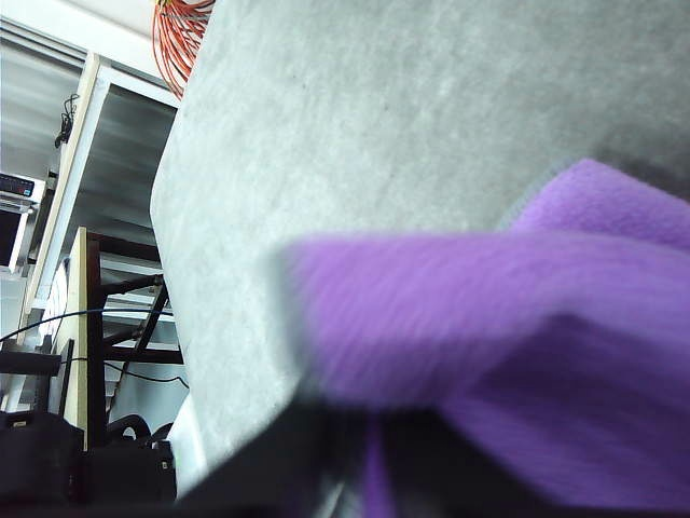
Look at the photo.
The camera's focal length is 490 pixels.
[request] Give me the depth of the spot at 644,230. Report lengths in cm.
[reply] 12.0 centimeters
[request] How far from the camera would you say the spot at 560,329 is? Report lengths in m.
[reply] 0.113 meters
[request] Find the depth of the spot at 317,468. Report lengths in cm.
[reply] 8.0 centimeters
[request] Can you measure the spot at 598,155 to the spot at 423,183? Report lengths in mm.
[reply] 78 millimeters
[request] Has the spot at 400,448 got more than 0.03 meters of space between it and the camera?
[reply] yes
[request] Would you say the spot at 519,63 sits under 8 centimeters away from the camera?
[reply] no
